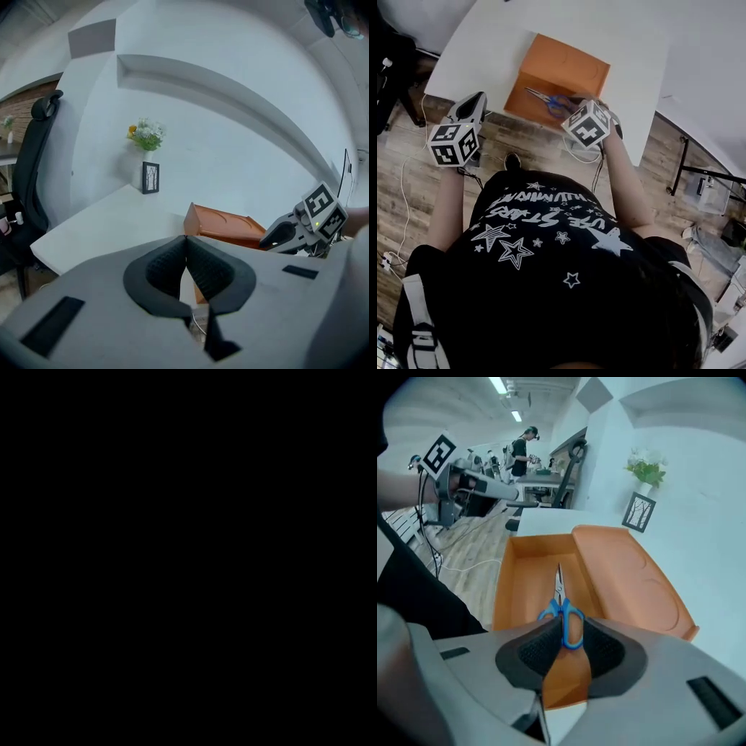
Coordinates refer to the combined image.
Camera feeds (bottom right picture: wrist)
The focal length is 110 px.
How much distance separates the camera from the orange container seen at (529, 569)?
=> roughly 226 mm
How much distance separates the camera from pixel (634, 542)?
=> roughly 212 mm
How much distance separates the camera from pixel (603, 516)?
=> roughly 500 mm
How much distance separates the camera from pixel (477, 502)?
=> roughly 165 mm
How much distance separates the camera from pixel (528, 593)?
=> roughly 192 mm
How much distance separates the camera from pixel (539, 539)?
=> roughly 217 mm
